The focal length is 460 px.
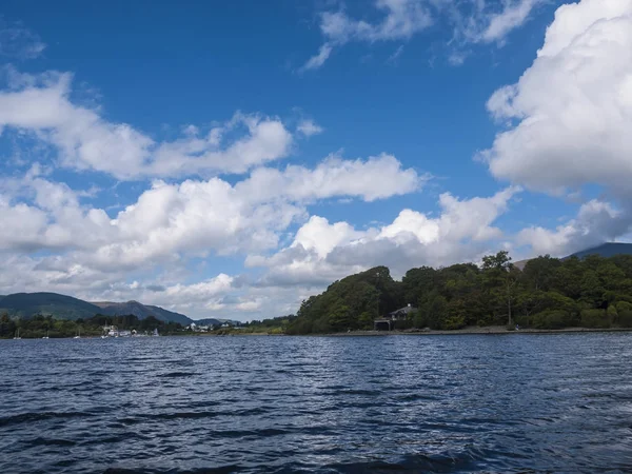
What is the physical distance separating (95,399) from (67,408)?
2918 mm

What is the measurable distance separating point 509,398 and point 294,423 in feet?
38.9

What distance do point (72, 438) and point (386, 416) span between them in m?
12.5

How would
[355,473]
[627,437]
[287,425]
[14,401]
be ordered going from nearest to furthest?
[355,473]
[627,437]
[287,425]
[14,401]

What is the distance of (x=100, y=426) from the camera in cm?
1922

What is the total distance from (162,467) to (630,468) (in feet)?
42.1

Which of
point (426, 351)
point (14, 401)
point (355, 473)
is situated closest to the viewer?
point (355, 473)

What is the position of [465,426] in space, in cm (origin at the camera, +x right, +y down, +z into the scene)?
(580, 736, 1789)

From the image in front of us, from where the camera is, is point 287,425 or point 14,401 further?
point 14,401

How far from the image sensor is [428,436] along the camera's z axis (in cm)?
1638

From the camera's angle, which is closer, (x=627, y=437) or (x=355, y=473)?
(x=355, y=473)

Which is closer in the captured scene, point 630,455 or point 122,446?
point 630,455

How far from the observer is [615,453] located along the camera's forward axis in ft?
44.7

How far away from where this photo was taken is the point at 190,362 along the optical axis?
57688 millimetres

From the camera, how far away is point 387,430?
17.5 meters

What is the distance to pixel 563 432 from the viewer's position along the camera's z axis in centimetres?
1636

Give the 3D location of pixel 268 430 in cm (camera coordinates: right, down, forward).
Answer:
(-186, 750, 1783)

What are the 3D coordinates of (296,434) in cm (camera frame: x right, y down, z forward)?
(-72, 733, 1706)

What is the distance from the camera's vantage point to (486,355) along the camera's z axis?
5475 centimetres

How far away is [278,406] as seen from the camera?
23.3 meters

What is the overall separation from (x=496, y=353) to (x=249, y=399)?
42284mm

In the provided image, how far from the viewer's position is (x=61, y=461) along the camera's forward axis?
46.4ft

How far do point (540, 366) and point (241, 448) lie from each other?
32.5m
